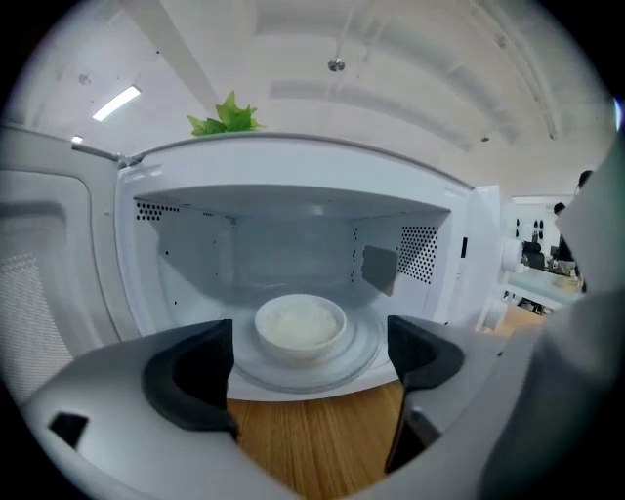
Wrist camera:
measured depth of the spot at <353, 275>: 346mm
3D dist the spot at <323, 157> to the spot at <353, 275>: 303mm
estimated 3D distance, the spot at <218, 144> to the spot at <261, 244>: 272mm
